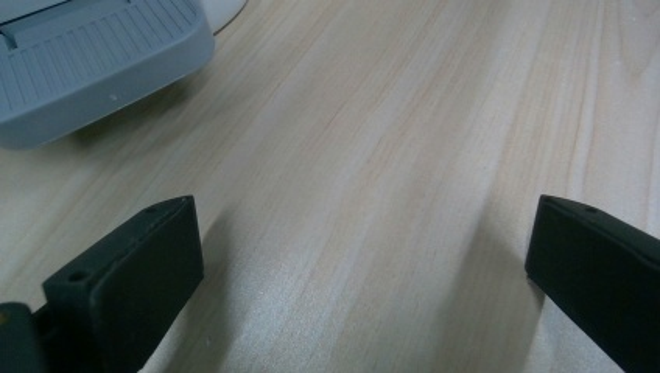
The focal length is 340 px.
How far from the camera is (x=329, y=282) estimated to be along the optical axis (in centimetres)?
9.6

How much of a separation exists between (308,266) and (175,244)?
3.9 cm

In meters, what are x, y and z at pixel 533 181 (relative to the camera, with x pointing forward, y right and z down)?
(0.111, 0.067, -0.002)

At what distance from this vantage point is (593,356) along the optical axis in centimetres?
8.7

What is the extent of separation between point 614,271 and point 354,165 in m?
0.072

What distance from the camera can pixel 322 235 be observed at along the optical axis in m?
0.103

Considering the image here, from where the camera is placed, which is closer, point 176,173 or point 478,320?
point 478,320

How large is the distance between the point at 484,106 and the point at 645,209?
0.059 metres

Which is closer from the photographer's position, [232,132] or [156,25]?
[156,25]

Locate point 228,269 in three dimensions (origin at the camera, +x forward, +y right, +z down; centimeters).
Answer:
(9.8, -3.0, 2.4)

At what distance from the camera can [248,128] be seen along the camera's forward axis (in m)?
0.120

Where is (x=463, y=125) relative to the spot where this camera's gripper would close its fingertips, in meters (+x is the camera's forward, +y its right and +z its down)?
(0.008, 0.038, -0.030)

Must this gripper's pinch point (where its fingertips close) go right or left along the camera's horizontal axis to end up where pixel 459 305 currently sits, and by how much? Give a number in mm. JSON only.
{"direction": "right", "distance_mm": 27}

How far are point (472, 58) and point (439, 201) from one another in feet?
0.222

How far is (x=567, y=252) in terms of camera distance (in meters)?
0.072

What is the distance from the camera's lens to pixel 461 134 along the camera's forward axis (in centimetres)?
11.9

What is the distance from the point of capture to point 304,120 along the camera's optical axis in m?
0.122

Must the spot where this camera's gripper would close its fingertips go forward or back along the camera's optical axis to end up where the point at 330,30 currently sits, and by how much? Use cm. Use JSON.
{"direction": "forward", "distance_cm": 2.9}

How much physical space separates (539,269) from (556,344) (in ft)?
0.071

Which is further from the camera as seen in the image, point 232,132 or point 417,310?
point 232,132

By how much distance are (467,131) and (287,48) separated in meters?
0.078

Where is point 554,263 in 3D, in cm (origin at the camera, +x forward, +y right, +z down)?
(7.5, 5.0, 1.7)

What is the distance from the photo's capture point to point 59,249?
0.101 m

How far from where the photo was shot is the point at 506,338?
0.295 feet

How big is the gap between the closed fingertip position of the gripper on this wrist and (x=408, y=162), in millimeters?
23
